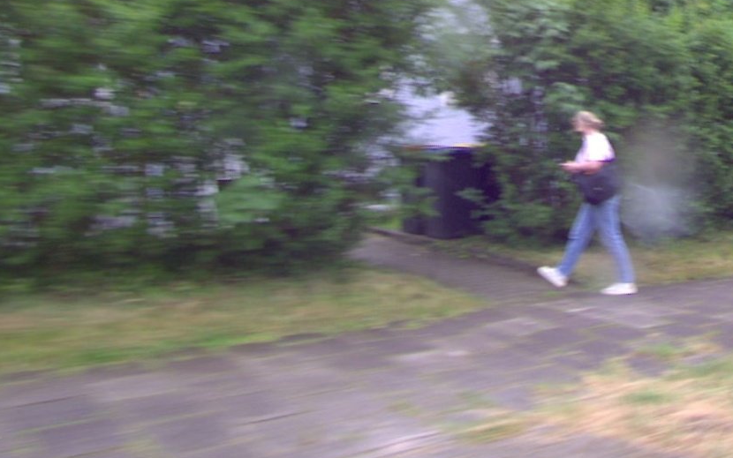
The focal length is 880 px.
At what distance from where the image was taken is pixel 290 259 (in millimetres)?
7964

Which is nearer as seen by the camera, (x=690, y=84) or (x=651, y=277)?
(x=651, y=277)

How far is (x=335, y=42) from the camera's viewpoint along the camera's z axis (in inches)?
262

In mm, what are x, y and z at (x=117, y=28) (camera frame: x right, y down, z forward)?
(-1621, -1296, 6174)

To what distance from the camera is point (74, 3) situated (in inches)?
254

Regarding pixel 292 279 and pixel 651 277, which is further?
pixel 651 277

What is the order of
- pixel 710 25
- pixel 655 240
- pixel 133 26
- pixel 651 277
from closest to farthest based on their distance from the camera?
1. pixel 133 26
2. pixel 651 277
3. pixel 710 25
4. pixel 655 240

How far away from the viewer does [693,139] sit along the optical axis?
9.51 meters

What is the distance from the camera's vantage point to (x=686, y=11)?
918 centimetres

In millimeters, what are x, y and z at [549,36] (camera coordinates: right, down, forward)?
(1798, -1826, 8433)

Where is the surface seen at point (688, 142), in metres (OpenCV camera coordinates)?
(3.63, -0.92, 9.47)

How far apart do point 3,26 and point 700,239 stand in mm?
7364

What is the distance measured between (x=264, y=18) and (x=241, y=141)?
94cm

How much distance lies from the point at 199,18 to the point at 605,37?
3937mm

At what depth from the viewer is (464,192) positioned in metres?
9.87

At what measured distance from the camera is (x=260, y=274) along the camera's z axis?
7.73m

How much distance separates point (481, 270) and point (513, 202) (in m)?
1.16

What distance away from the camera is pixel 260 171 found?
6.52 metres

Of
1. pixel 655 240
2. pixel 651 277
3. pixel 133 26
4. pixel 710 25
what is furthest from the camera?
pixel 655 240

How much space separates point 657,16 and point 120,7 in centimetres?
557

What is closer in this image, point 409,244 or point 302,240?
point 302,240

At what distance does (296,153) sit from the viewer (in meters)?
6.98

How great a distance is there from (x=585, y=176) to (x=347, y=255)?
9.97 feet
